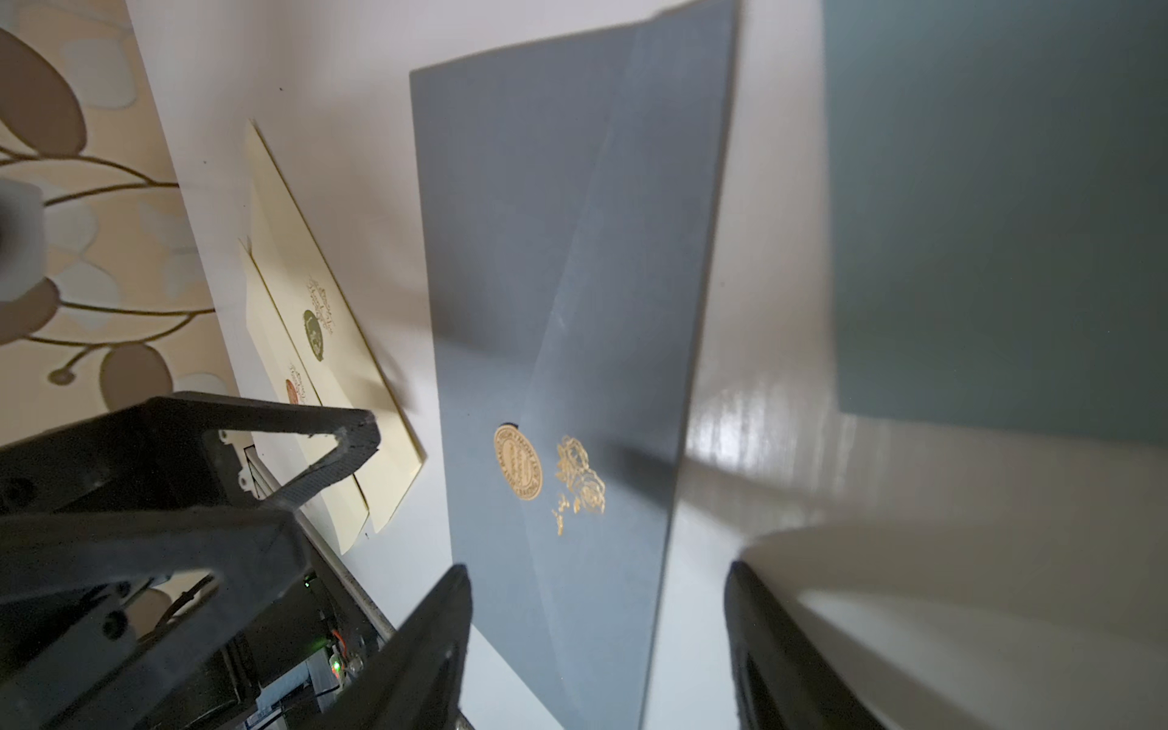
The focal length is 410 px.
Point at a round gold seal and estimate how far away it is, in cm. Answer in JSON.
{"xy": [517, 457], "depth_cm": 13.9}
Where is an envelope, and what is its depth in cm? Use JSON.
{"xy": [569, 132], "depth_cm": 9.3}
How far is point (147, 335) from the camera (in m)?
0.50
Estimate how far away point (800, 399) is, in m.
0.08
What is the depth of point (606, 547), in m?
0.12
